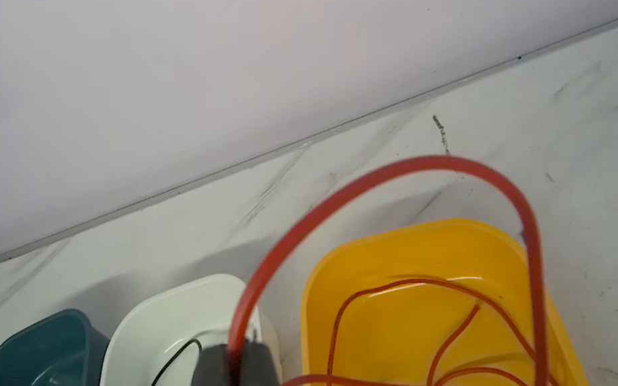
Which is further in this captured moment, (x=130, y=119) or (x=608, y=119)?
(x=130, y=119)

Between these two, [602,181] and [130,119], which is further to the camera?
[130,119]

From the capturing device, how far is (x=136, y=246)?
22.58 inches

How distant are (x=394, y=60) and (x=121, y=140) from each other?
1.123 feet

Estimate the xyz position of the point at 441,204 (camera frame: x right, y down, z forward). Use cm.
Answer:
(11.5, 0.5, 44.6)

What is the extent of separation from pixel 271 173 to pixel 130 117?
0.183m

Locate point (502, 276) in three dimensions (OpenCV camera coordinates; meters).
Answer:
(0.138, 0.053, 0.380)

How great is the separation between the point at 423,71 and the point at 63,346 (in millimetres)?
497

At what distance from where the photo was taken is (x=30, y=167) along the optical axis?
56.7 cm

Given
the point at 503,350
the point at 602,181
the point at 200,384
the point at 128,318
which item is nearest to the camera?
the point at 200,384

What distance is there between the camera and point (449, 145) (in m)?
0.470

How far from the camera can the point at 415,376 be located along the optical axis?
0.384 meters

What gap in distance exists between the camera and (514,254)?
0.338 m

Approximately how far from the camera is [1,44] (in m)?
0.416

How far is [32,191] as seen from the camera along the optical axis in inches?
23.88

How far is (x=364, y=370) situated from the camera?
15.64 inches

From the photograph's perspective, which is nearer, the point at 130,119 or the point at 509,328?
the point at 509,328

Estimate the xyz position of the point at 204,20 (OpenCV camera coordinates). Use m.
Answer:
(-0.106, -0.164, 0.425)

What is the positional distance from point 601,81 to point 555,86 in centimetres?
3.4

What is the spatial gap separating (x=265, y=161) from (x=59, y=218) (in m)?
0.350

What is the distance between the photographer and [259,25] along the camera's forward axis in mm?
439

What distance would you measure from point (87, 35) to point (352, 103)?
1.005 ft

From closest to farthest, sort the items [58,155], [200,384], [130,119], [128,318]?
[200,384] → [128,318] → [130,119] → [58,155]
